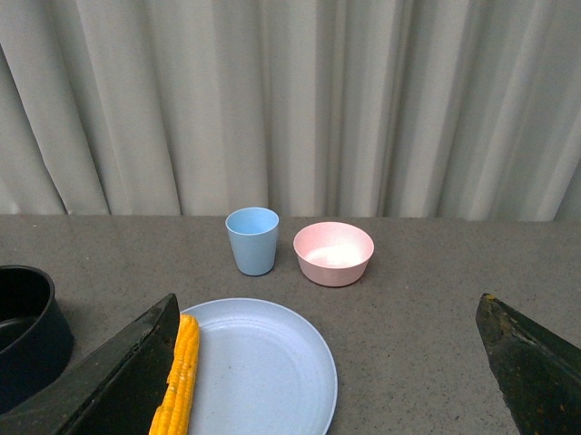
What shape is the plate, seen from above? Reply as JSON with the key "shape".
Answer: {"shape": "round"}
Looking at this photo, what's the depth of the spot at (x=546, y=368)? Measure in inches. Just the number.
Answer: 3.0
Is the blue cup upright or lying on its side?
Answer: The blue cup is standing upright.
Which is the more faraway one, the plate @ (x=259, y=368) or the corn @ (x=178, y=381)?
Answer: plate
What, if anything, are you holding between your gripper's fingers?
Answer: Nothing
